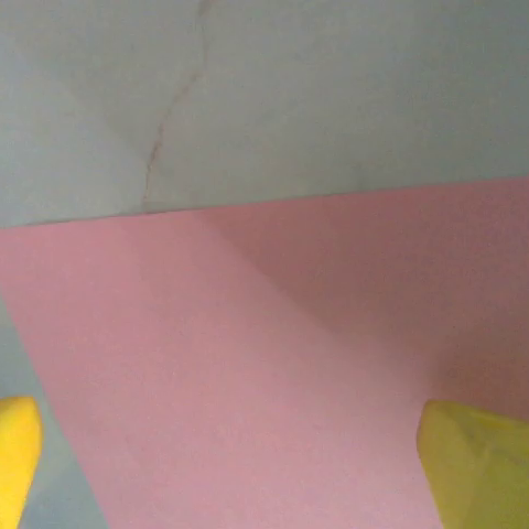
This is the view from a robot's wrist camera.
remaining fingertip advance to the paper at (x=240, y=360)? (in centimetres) About 2.7 cm.
